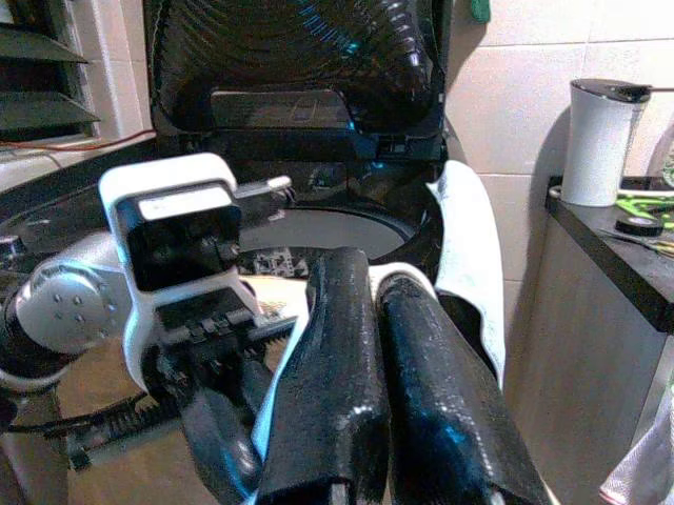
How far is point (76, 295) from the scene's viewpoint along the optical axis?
0.790ft

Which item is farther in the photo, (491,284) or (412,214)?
(412,214)

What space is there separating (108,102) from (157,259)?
1133 millimetres

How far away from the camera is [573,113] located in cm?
83.0

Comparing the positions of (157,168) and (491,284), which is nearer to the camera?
(157,168)

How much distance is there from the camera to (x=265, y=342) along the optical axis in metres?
0.189

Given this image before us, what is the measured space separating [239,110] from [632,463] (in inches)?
30.18

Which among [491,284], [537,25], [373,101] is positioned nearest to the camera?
[491,284]

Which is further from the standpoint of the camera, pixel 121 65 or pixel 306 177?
pixel 121 65

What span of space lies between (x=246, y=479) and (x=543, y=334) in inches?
36.22

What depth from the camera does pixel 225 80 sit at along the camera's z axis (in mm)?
679

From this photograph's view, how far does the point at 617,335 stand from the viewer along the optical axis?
1.925 feet

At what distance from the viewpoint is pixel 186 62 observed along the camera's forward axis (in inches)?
26.87

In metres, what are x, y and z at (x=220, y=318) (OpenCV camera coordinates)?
(-0.049, 0.031, 0.183)

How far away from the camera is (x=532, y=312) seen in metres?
1.015

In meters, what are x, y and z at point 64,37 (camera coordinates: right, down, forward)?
(-0.668, -0.516, 1.055)

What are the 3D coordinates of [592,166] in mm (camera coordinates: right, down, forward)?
(488, -151, 807)

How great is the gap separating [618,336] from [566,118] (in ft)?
1.824

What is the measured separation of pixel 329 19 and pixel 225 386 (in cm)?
56.5

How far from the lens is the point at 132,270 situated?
0.173 m

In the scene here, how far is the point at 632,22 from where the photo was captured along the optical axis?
2.859 feet

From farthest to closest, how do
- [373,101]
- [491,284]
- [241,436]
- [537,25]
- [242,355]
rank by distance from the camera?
[537,25]
[373,101]
[491,284]
[242,355]
[241,436]

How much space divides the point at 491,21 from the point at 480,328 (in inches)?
32.29
